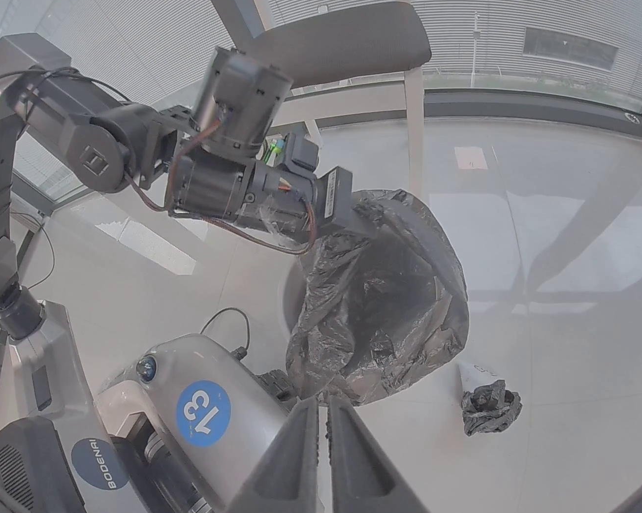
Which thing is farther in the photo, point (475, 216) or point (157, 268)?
point (157, 268)

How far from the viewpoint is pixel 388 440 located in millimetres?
438

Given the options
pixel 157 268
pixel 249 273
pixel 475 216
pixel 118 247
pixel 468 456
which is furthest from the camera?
pixel 118 247

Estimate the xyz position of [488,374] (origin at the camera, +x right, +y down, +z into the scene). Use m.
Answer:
(0.318, 0.220, 0.398)

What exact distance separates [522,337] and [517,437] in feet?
0.70

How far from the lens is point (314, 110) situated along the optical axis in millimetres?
367

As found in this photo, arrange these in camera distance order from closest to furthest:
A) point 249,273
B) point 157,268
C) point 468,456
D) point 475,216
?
point 468,456 < point 475,216 < point 249,273 < point 157,268

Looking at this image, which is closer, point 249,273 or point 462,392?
point 462,392

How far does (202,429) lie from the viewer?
0.30 metres

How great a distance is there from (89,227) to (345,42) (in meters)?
1.84

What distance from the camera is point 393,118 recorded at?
2.762 ft

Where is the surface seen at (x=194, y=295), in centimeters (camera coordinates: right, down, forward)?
(-40.6, 12.1, 75.3)

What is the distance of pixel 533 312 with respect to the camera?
1.482 ft

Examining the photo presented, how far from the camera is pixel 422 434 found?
0.42 meters

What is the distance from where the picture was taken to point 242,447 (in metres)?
0.28

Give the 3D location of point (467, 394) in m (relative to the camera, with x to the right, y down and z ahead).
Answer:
(0.269, 0.250, 0.385)

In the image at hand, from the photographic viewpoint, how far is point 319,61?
0.29m

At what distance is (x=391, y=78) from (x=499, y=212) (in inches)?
18.76

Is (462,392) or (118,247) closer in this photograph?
(462,392)

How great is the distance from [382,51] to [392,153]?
1.736 feet

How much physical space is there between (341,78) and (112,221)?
150.9 centimetres

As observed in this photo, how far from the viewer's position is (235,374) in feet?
1.12

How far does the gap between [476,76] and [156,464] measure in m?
1.36
